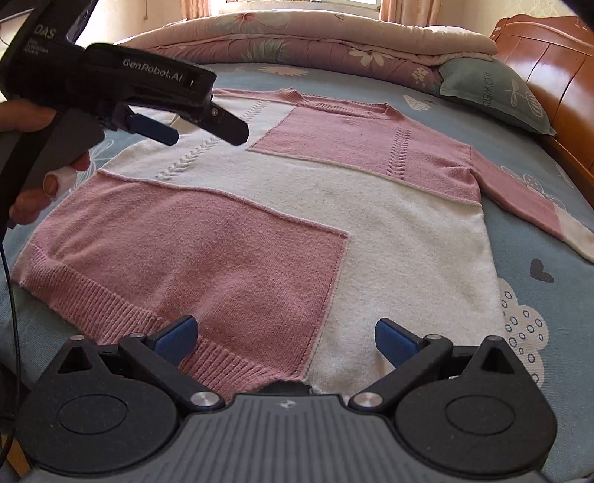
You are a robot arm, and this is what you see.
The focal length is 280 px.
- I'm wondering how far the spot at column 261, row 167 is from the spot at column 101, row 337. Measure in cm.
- Around 21.9 centimeters, point to point.
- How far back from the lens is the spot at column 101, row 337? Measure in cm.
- 14.6 centimeters, roughly.
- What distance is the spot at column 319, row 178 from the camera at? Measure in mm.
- It's 266 millimeters away.
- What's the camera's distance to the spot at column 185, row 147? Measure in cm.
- Estimated at 31.1 centimeters.
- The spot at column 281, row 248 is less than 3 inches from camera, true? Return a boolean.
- false
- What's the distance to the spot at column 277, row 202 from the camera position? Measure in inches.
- It's roughly 9.4 inches from the lens.
